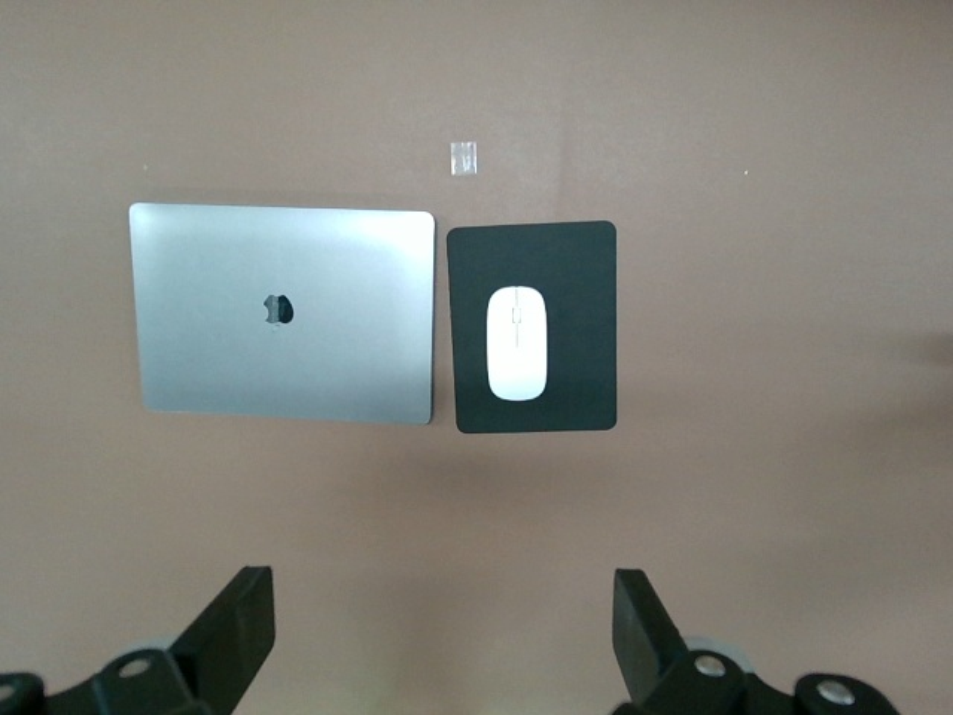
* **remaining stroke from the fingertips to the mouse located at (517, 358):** 42 cm
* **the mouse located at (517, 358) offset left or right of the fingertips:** right by 5 cm
